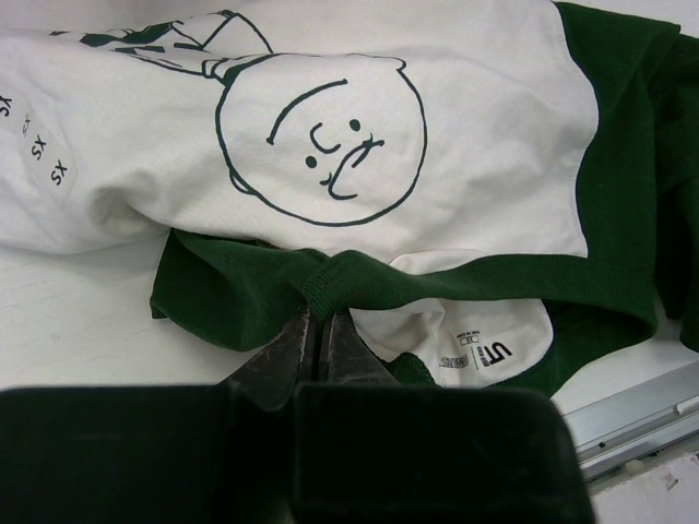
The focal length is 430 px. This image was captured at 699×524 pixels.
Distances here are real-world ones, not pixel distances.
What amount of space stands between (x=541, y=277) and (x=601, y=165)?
7.5 cm

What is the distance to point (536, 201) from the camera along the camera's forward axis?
23.3 cm

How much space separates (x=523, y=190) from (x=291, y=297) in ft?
0.48

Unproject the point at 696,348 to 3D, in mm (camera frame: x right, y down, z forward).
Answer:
(192, 45, 229)

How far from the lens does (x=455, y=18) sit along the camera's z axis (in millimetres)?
237

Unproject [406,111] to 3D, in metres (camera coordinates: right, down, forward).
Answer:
(0.031, -0.073, 0.203)

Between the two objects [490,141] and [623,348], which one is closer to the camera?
[490,141]

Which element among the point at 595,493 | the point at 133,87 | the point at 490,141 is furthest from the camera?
the point at 595,493

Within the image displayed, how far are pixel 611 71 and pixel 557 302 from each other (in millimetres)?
129

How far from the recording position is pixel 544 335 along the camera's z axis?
226 millimetres

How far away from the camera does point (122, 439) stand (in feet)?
0.11

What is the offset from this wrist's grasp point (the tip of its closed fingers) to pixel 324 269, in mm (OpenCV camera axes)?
(0, -16, -2)

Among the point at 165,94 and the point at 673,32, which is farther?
the point at 673,32

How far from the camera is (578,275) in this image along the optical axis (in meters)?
0.23

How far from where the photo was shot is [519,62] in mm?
233

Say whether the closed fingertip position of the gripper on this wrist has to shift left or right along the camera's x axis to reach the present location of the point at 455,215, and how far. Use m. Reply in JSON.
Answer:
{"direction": "right", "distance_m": 0.063}

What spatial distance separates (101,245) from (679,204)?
0.30m

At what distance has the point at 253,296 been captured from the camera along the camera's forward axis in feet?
0.57

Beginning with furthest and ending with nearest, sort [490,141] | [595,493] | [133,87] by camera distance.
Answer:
[595,493] → [490,141] → [133,87]

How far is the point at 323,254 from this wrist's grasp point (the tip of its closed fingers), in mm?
39

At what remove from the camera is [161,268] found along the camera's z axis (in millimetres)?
220

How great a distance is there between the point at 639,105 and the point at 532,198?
0.248 ft

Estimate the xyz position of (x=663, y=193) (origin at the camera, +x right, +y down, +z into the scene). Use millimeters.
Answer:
(174, -39, 228)

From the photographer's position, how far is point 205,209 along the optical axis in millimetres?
193

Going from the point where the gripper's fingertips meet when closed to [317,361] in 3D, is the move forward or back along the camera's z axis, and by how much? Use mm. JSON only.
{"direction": "back", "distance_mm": 54}

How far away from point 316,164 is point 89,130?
0.10 meters
